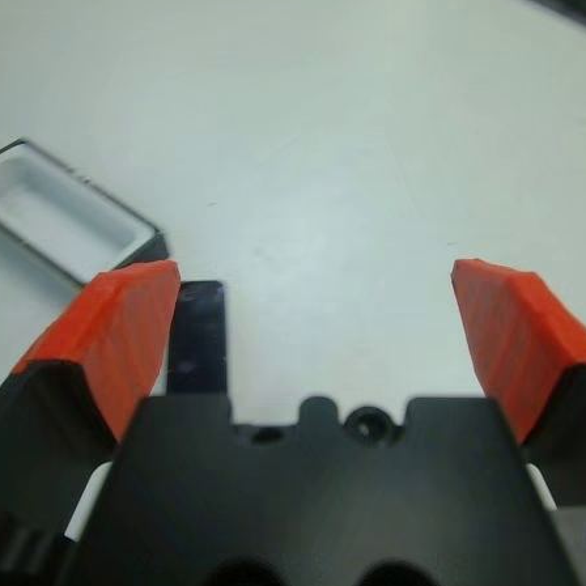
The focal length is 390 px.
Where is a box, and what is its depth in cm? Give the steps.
Location: (56, 211)
Edge pixels: (34, 253), (87, 179)
Span in pixels = √((87 - 34)² + (253 - 179)²) = 91 px
True span ≈ 4.8 cm
Distance = focal length × true span / span in pixels = 390 × 4.8 / 91 = 20.6 cm
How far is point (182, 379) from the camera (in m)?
0.166
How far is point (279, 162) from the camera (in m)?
0.259
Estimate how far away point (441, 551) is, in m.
0.043
